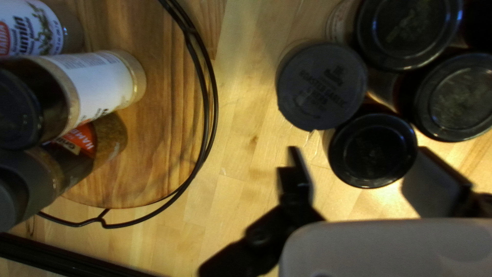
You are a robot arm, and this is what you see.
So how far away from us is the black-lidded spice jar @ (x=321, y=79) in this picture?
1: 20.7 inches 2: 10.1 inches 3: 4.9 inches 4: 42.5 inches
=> 3
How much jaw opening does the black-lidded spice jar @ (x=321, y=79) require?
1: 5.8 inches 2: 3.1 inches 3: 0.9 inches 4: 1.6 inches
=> 4
